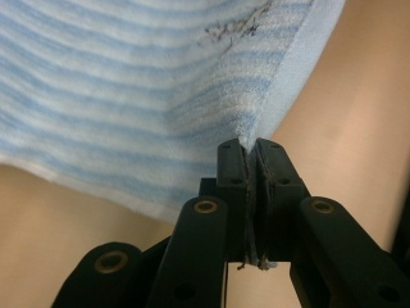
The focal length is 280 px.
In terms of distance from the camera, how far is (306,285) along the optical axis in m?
0.069

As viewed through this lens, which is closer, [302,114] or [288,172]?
[288,172]

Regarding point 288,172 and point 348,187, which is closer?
point 288,172

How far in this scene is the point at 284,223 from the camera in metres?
0.080

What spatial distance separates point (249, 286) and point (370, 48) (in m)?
0.246

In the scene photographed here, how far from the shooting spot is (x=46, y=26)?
0.261 metres

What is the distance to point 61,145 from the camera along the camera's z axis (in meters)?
0.243

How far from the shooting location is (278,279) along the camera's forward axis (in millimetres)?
219

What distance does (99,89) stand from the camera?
253mm

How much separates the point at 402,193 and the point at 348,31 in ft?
0.529

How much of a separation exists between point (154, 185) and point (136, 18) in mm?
156

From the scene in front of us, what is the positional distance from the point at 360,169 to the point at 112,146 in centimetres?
21.5

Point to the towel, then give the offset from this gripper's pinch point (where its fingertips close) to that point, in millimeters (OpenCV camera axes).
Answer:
(144, 97), offset (-69, -58, 135)

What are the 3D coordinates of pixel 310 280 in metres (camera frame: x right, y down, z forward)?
(0.027, 0.032, 0.068)

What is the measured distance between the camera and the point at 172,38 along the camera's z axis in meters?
0.255

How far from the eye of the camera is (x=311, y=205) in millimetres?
71

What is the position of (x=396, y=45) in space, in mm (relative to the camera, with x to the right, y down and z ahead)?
(187, -106, 258)

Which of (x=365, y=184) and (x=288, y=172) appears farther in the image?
(x=365, y=184)
